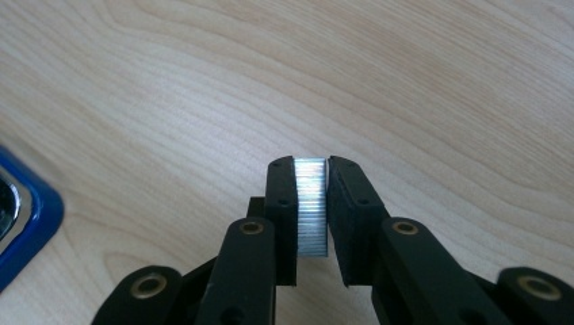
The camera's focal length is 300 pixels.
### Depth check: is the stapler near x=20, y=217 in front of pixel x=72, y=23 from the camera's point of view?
Yes.

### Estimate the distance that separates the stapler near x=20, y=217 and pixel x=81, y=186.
24 millimeters.

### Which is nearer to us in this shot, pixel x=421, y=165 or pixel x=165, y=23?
Pixel x=421, y=165.

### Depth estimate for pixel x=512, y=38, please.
147 millimeters.

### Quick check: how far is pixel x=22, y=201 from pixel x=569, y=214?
224 millimeters.

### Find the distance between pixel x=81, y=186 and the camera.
135 millimeters.

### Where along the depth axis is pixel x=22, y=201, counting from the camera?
119 millimeters.

